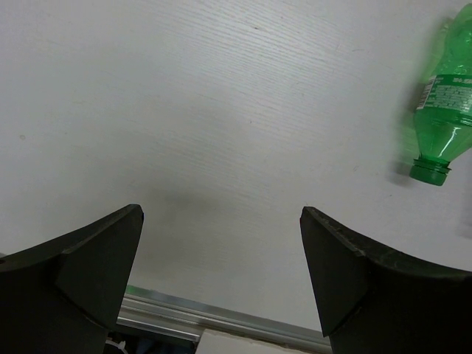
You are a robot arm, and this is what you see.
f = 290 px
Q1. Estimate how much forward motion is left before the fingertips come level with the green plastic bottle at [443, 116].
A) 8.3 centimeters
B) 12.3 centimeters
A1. B)

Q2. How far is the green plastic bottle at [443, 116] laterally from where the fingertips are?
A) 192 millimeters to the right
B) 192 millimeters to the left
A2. A)

